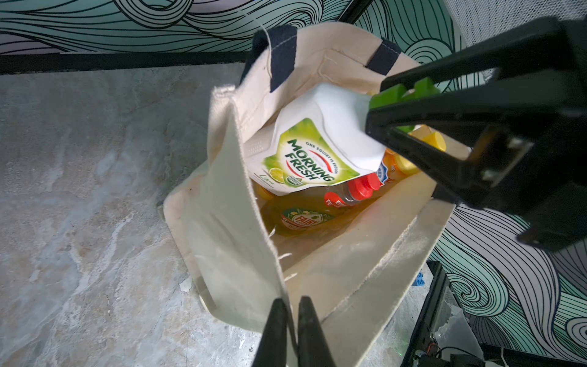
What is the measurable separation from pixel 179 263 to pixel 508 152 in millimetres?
332

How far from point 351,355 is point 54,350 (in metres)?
0.289

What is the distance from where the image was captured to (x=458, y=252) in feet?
2.001

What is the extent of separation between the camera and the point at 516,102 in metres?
0.088

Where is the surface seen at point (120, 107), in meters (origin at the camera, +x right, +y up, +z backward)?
(-0.243, 0.108, -0.295)

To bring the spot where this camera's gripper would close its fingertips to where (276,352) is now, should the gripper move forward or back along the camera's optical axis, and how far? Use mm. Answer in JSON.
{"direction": "back", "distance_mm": 31}

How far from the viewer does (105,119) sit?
0.281 metres

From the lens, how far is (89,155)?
0.856 feet

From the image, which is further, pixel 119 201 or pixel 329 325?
pixel 119 201

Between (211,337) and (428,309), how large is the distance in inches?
22.14

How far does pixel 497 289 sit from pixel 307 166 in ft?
2.453

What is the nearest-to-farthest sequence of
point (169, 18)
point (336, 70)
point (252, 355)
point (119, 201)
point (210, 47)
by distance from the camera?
point (336, 70) → point (119, 201) → point (252, 355) → point (169, 18) → point (210, 47)

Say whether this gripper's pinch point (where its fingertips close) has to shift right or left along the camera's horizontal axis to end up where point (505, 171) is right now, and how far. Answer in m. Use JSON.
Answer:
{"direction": "right", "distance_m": 0.105}

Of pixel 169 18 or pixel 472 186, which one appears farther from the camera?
pixel 169 18

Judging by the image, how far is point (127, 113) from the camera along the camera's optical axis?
0.298 metres

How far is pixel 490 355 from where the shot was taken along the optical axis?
2.076 ft

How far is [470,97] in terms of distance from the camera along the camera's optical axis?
101mm

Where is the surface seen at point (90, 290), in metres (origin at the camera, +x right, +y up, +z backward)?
(-0.221, -0.107, -0.228)

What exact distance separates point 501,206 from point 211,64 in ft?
1.566

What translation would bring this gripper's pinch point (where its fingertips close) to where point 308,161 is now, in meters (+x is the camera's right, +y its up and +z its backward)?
(0.016, 0.072, -0.086)

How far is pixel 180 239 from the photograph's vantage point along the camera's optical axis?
0.277 meters

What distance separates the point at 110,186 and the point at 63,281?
0.349 ft

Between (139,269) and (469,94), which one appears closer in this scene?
(469,94)

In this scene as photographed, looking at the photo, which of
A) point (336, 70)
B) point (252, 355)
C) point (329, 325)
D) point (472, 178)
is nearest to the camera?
point (472, 178)

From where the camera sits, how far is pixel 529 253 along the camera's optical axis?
50.2cm

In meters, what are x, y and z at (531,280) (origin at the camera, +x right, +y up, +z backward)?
(0.610, -0.218, -0.516)

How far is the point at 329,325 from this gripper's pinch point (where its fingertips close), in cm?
5.7
